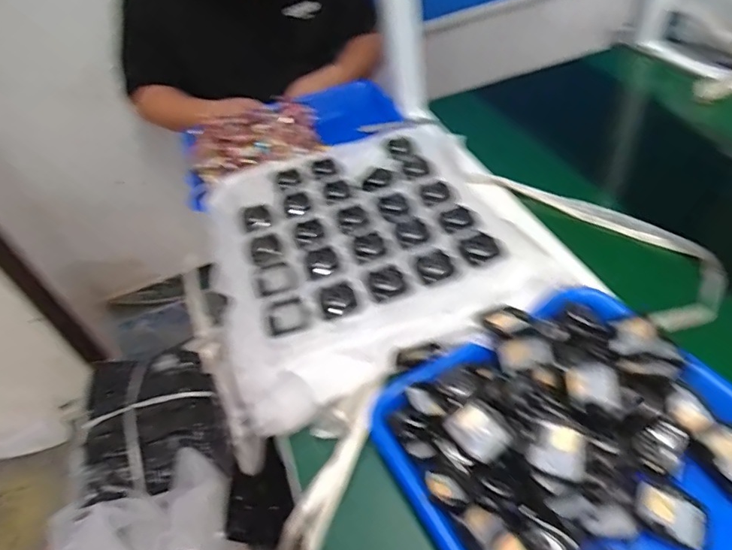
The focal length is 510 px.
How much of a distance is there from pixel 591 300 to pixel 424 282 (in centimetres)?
14.9

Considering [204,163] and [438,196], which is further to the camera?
[204,163]

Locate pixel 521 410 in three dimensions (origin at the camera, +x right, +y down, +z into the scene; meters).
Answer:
(0.116, 0.101, 0.379)

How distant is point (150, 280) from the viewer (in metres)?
1.616

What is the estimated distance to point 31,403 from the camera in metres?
1.337

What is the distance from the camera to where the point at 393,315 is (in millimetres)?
455

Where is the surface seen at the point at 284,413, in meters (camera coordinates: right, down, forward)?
(-0.071, 0.121, 0.440)

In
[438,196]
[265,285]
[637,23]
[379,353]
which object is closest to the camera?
[379,353]

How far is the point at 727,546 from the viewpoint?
33.5 centimetres

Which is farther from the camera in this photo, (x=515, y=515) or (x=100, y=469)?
(x=100, y=469)

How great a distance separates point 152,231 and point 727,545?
153.3 centimetres

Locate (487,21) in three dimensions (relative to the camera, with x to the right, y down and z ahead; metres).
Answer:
(0.323, -0.674, 1.349)

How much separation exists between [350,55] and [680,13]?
561 millimetres

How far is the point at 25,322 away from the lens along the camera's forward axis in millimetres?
1201

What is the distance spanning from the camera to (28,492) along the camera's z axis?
1219 millimetres

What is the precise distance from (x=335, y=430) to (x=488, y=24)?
127.1 centimetres

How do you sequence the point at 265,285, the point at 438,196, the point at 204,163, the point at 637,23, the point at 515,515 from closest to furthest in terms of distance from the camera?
the point at 515,515 → the point at 265,285 → the point at 438,196 → the point at 204,163 → the point at 637,23

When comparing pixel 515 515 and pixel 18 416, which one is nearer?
pixel 515 515

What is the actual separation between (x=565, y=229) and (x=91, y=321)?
1.482 meters

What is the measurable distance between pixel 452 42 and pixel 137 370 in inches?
45.64

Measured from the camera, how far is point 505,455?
0.367 metres

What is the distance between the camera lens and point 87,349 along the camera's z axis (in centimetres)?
132.0

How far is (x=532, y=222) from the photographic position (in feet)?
1.884
